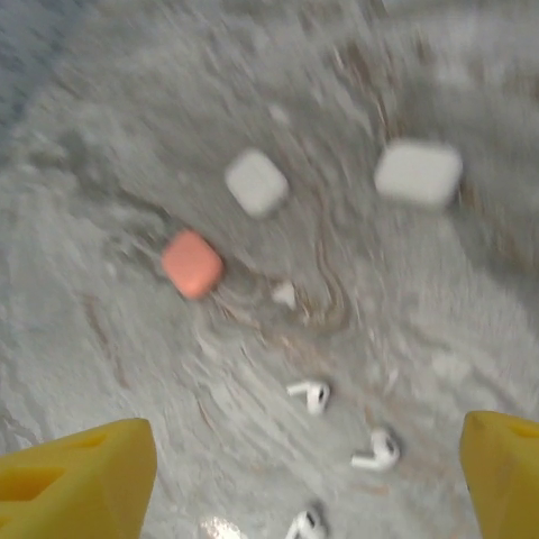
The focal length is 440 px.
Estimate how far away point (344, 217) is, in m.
0.347
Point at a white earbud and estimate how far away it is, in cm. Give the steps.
Position in the image: (317, 392)
Edges: (300, 382), (326, 406)
Span in pixels = √((326 − 300)² + (406 − 382)²) = 35 px
Physical span ≈ 2.5 cm
Depth = focal length × physical span / span in pixels = 440 × 2.5 / 35 = 31.4 cm
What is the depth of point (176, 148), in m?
0.458
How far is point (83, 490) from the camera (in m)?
0.066
